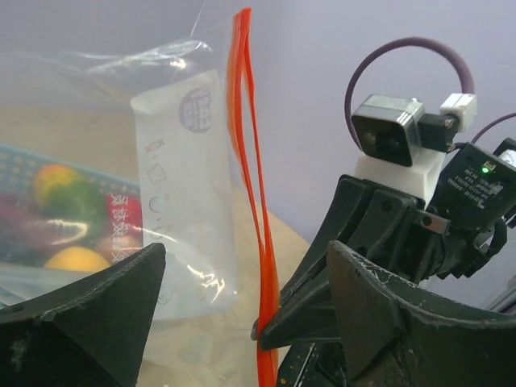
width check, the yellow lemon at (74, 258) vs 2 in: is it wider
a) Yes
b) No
b

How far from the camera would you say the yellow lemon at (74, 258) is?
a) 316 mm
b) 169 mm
a

